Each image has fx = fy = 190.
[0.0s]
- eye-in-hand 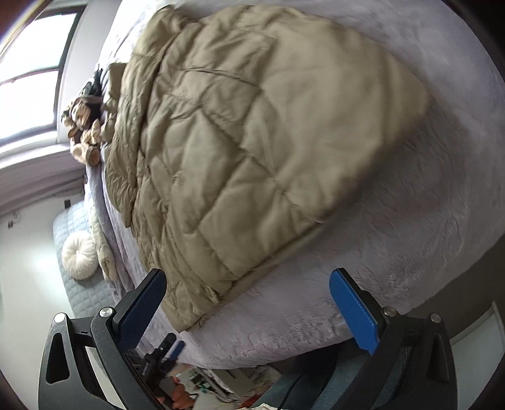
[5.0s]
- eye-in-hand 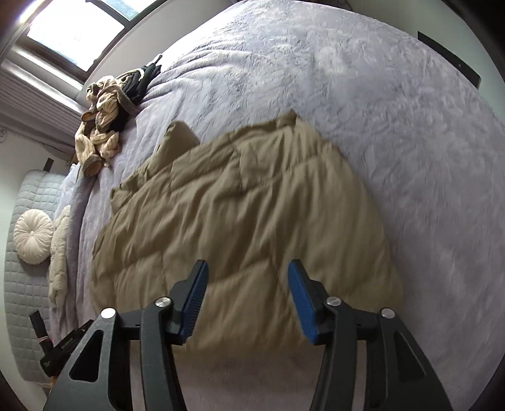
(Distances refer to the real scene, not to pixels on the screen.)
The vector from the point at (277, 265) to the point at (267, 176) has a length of 3.1in.
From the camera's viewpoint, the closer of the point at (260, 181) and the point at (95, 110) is the point at (260, 181).
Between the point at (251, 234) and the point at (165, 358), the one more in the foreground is the point at (165, 358).
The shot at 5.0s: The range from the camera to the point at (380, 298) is 4.3in.
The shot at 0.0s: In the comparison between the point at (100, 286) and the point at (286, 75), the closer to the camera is the point at (286, 75).
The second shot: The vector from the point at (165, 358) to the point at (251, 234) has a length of 4.7in.
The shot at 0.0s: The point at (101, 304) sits 39.5in from the camera.
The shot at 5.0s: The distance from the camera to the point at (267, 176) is 6.7in.
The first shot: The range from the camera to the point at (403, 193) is 3.8in.
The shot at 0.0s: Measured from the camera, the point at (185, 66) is 6.9in away.
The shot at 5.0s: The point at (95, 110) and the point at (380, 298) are 42.5in apart.
